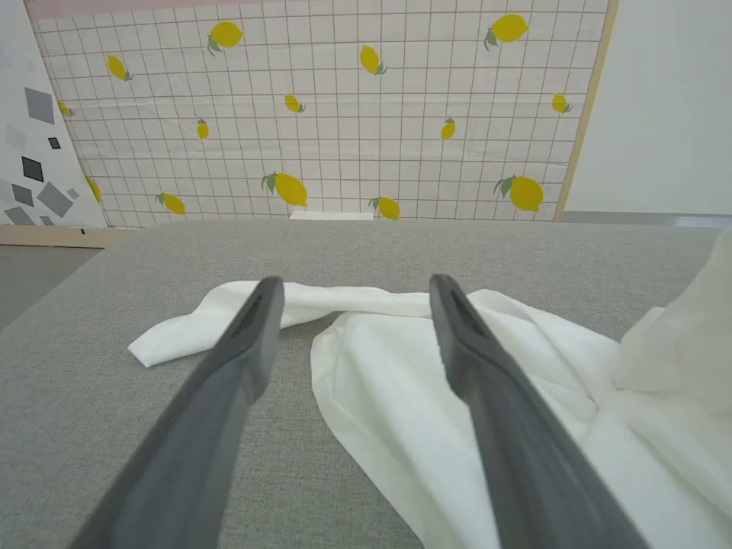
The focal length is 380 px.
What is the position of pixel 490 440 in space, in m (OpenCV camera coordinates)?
(0.025, 0.033, 0.077)

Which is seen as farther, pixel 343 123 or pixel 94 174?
pixel 94 174

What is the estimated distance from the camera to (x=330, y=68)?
0.794m

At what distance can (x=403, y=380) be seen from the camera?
0.229m

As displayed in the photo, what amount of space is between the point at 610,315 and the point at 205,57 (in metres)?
0.898

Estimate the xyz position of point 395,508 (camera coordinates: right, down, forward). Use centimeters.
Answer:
(1.4, 11.5, 18.6)

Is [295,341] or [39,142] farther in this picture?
[39,142]

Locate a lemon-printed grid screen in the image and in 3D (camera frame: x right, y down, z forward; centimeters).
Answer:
(327, 115), at (-9.0, -37.0, 85.1)

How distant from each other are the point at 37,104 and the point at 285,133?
0.643 m

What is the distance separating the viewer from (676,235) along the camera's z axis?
418 mm

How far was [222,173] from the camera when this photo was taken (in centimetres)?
94.6

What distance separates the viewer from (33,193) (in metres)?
1.006

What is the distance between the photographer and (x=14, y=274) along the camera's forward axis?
99.7 centimetres

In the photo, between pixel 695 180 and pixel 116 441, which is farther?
pixel 695 180

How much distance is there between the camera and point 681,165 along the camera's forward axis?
1.040 meters

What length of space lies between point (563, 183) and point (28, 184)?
4.759 ft

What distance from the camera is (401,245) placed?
0.398 m

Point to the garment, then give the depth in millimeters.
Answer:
(404, 381), 229 millimeters

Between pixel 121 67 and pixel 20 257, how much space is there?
72.2 centimetres
